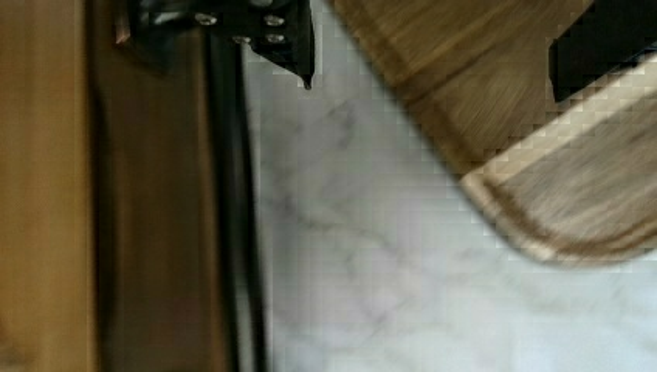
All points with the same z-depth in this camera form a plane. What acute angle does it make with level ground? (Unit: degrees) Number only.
15

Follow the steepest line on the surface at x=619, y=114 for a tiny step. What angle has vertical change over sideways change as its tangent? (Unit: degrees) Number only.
2

